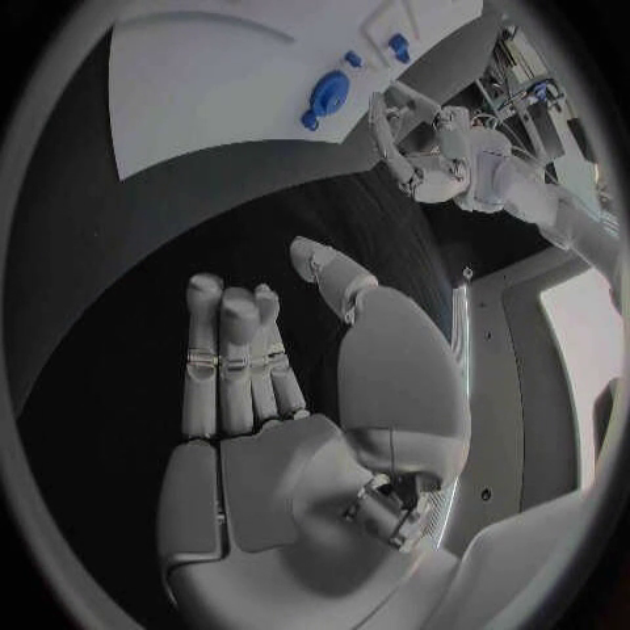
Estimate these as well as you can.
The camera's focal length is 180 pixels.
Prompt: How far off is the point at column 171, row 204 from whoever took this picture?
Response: Its depth is about 16.6 cm.

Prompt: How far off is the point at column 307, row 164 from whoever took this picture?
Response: Its depth is about 34.4 cm.

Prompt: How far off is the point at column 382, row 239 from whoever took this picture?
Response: Its depth is about 132.1 cm.

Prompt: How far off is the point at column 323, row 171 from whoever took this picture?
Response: Its depth is about 42.9 cm.

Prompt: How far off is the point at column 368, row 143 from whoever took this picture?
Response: Its depth is about 42.6 cm.

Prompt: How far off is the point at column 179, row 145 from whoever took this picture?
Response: Its depth is about 11.1 cm.

